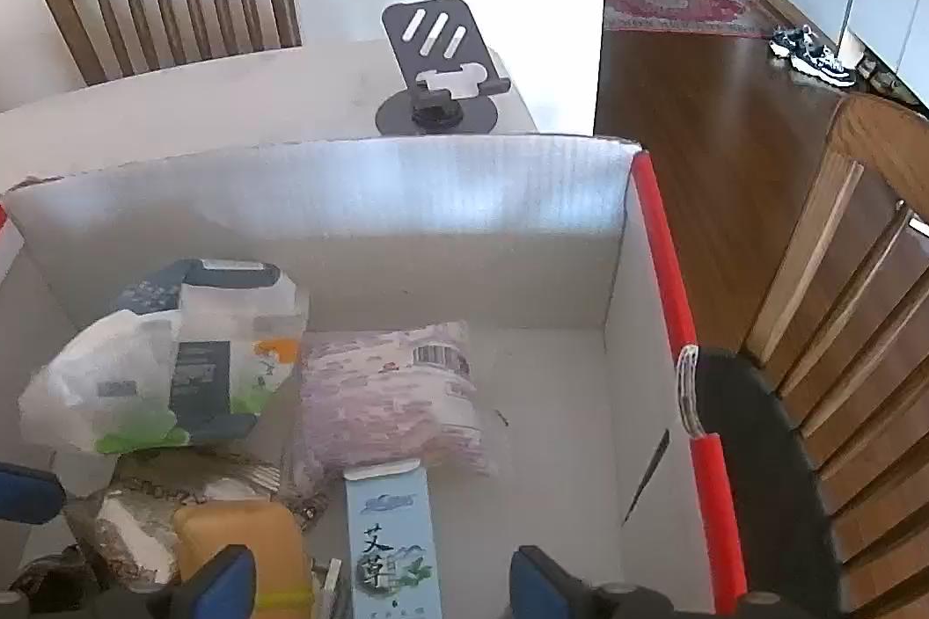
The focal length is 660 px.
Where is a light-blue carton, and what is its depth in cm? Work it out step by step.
Position in the image: (394, 597)
Endpoints: (351, 594), (438, 585)
Apparent span = √((438 − 351)² + (594 − 585)²) = 87 px
Real span ≈ 3.0 cm
Distance = focal length × real span ÷ apparent span = 660 × 3.0 ÷ 87 = 22.8 cm
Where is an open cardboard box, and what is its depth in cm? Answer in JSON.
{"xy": [331, 191], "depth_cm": 24.9}
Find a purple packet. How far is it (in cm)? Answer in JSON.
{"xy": [391, 394], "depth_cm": 24.0}
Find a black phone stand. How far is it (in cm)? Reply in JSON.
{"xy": [439, 86], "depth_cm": 35.7}
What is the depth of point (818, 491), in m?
0.550
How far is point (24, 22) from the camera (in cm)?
98.0
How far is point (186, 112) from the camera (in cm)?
46.3
